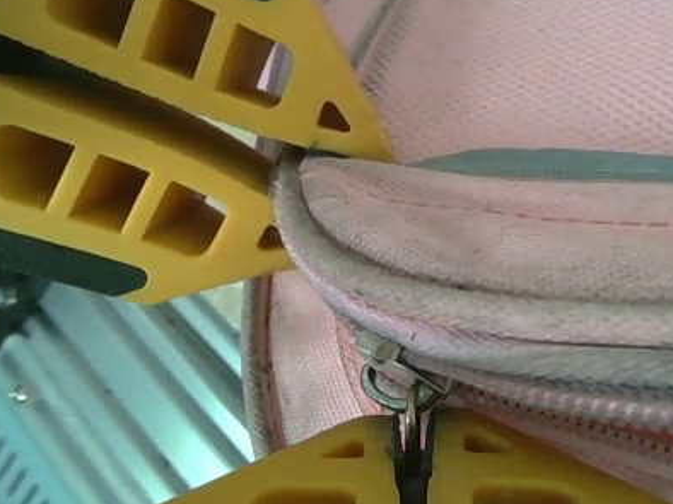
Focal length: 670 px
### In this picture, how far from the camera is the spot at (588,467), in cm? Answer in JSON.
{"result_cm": 7.3}

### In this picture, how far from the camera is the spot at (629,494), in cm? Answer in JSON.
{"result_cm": 6.7}

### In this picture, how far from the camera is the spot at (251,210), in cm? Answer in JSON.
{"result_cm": 10.9}

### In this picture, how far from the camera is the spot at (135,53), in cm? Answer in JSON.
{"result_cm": 9.7}

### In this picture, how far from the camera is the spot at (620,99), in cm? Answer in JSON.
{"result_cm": 12.1}

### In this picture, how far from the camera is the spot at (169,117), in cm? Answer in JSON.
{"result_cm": 12.1}

